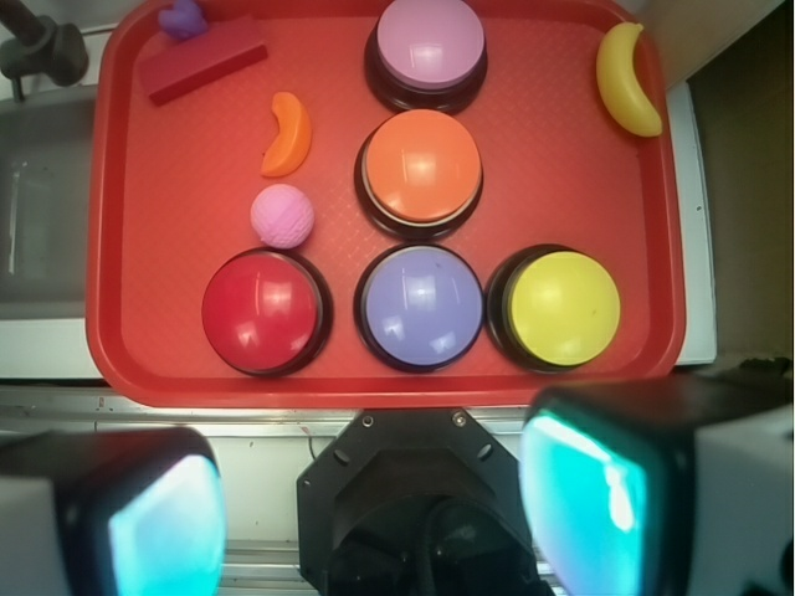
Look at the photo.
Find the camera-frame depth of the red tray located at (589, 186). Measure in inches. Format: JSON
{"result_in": 11.3}
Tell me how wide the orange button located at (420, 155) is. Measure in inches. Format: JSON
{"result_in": 2.8}
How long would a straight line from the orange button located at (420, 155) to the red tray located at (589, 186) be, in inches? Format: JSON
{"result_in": 5.2}
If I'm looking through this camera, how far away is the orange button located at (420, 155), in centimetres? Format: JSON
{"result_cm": 25.1}
